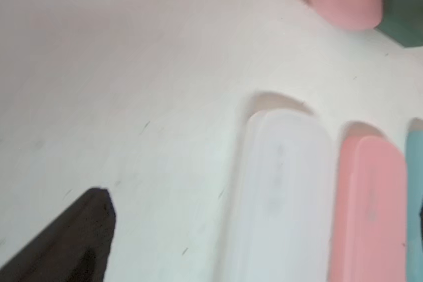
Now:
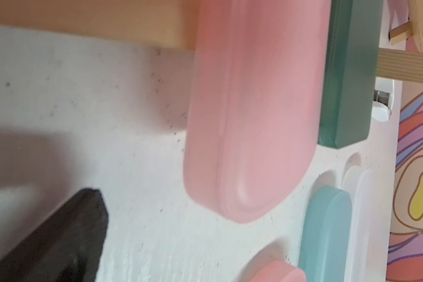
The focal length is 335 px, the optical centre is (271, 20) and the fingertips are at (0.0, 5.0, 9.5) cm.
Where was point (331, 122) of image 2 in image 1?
[390, 13]
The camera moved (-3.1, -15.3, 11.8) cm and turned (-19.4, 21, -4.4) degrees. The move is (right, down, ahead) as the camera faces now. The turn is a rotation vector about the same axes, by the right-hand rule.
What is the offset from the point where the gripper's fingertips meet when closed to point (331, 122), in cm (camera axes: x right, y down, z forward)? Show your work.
Match in image 1: (390, 13)
Lens distortion: small
Without the rotation = (390, 13) rotated by (19.4, -21, 4.4) degrees = (269, -98)
Shift in y = -98 - 122 = -220 px
Pixels from centre = -98 - 20 = -118 px
Depth = (focal length · move down - pixels from centre · move ahead) / shift = (335 · (-15.3) - (-118) · 11.8) / (-220) = (-5125.5 - (-1392.4)) / (-220) = -3733.1 / (-220) = 17.0 cm
Right of the camera ≈ 3.0 cm
Down from the camera ≈ 4.8 cm
From the fingertips = (right, down, depth) - fingertips = (3.0, 4.8, 17.0) - (0.0, 5.0, 9.5) = (3.0, -0.2, 7.5) cm
Between the fingers? no
